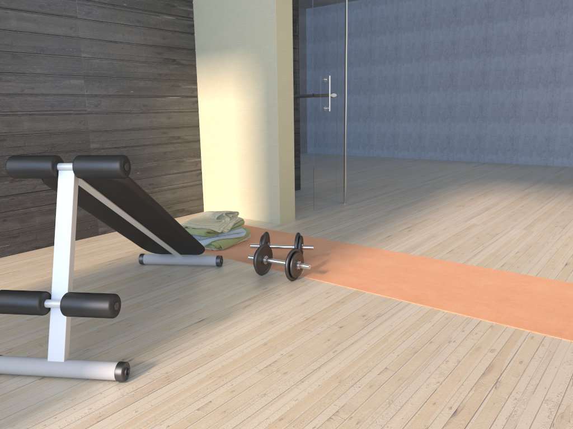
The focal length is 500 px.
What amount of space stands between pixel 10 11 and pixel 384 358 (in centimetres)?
296

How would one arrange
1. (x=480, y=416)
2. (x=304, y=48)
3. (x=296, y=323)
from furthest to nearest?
(x=304, y=48), (x=296, y=323), (x=480, y=416)

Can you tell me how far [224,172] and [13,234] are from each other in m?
1.67

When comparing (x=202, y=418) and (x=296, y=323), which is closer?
(x=202, y=418)

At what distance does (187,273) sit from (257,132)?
153 cm

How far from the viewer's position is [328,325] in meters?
2.08

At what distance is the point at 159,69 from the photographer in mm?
3918

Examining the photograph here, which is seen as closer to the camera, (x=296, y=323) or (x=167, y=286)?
(x=296, y=323)

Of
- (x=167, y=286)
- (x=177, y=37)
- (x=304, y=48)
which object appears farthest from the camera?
(x=304, y=48)

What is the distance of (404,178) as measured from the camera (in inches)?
249

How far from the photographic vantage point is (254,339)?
1969 mm

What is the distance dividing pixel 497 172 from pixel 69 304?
630 centimetres

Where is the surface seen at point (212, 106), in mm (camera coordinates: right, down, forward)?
(-623, -910, 4169)

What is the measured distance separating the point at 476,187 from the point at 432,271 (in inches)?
123

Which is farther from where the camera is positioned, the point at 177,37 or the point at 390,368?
the point at 177,37

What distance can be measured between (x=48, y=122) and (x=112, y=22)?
879mm

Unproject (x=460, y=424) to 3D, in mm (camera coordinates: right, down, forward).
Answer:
(500, 604, 1427)

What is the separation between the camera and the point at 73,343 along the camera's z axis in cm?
197

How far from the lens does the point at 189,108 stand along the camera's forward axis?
420 cm

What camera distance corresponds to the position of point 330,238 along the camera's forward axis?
348cm

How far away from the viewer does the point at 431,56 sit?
8210 mm

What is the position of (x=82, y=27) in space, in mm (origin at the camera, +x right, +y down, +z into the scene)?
(-1392, -1281, 3386)

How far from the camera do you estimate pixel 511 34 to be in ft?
24.3
